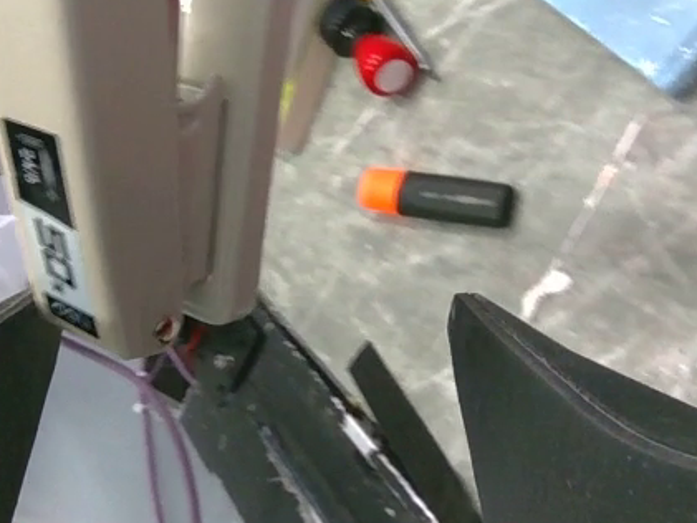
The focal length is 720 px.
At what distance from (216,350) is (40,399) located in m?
0.428

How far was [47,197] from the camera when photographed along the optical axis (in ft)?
0.355

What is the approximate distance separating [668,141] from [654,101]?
0.021 metres

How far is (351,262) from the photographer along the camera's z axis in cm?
47.8

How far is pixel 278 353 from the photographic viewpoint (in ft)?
1.681

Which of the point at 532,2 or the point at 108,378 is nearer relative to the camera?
the point at 532,2

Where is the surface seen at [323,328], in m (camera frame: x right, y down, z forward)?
(-0.018, 0.044, 0.484)

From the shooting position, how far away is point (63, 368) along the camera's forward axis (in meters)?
0.791

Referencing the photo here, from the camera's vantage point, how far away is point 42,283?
0.123m

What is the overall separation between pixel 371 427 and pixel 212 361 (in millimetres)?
167

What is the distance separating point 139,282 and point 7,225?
0.405 metres

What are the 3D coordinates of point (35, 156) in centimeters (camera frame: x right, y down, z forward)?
(-4.8, -1.6, 10.4)

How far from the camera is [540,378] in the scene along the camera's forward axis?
10.0cm

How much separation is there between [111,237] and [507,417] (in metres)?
0.067

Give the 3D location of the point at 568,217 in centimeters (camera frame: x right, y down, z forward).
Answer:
(10.7, -2.2, 36.5)

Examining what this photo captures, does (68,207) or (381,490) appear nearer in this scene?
(68,207)

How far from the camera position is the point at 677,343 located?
0.318 m

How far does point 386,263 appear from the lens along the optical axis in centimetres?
45.2

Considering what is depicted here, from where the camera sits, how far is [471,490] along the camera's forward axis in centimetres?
37.9

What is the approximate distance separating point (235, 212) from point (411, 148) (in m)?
0.335

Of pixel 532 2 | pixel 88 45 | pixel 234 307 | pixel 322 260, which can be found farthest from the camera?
pixel 322 260

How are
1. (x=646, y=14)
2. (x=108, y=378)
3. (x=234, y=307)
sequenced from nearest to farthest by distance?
(x=234, y=307)
(x=646, y=14)
(x=108, y=378)

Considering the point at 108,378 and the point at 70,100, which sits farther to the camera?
the point at 108,378
